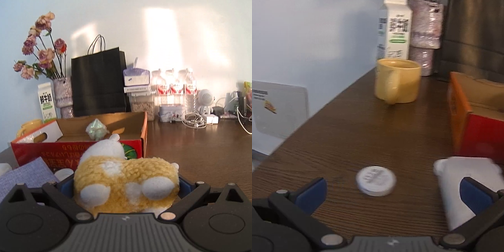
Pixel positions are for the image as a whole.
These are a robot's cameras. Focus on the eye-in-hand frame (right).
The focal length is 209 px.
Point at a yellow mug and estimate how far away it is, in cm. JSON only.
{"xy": [397, 84], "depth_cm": 37.4}
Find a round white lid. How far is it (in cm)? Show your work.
Position in the image: (376, 180)
Opposite edges: (355, 181), (396, 181)
Apparent size = 396 - 355 = 41 px
True size: about 4.4 cm
Distance = focal length * true size / apparent size = 209 * 4.4 / 41 = 22.4 cm
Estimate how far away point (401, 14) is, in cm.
52.3
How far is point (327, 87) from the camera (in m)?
0.867
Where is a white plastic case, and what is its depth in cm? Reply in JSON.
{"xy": [450, 183], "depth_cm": 19.0}
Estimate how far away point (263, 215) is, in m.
0.076
